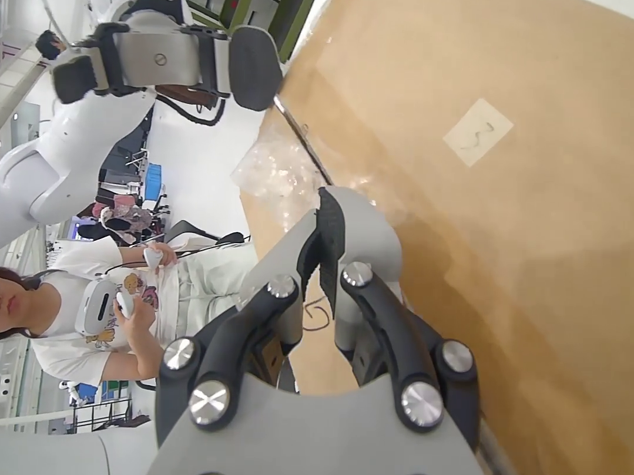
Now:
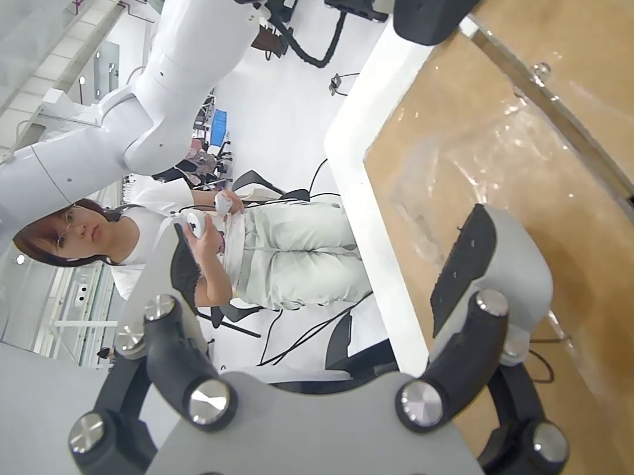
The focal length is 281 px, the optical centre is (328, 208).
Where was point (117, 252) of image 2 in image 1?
[37, 323]
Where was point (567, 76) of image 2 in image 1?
[314, 132]
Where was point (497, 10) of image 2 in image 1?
[287, 91]
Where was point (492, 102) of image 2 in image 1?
[289, 150]
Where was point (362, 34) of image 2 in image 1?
hidden
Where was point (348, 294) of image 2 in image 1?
hidden
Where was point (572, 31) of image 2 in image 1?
[316, 104]
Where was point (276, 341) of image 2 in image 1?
hidden
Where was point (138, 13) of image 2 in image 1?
hidden
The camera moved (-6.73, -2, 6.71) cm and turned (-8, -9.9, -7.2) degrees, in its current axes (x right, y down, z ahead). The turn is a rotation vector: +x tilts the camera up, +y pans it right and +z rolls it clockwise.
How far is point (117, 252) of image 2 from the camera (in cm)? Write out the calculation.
Same point in image 1: (37, 323)
Lens distortion: too large to triangulate
Depth ~ 85.4 cm
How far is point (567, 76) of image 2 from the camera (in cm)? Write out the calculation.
Same point in image 1: (314, 132)
Lens distortion: too large to triangulate
Depth ~ 10.5 cm
